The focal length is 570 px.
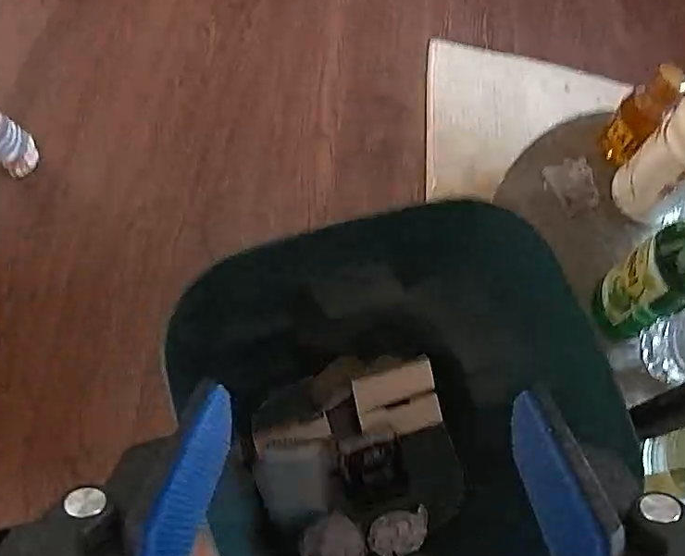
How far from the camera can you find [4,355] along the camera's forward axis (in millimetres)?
534

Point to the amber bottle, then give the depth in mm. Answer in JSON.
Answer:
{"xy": [641, 112], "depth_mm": 466}

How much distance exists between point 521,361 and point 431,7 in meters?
0.612

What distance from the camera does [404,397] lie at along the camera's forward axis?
508 millimetres

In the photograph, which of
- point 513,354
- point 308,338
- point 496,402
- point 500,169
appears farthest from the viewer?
point 500,169

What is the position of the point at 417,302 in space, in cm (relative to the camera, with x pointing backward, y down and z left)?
(-44.4, 1.9, -5.9)

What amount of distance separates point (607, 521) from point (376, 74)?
0.714 meters

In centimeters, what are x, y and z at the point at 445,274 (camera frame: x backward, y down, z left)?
(-39.5, -0.2, -7.2)

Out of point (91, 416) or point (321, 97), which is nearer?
point (91, 416)

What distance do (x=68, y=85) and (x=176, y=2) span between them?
20.4 centimetres

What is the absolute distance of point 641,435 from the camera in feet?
1.104

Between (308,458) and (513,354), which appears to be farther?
(308,458)

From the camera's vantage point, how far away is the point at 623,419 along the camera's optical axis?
27.2 cm

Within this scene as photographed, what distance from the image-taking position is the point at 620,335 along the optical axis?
44.7cm

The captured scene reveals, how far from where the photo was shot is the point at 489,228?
328 millimetres

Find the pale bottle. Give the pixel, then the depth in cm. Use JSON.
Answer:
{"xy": [669, 158], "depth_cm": 42.4}

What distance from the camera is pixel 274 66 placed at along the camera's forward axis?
708mm

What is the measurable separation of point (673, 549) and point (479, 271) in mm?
315

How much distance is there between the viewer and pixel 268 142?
66.2cm
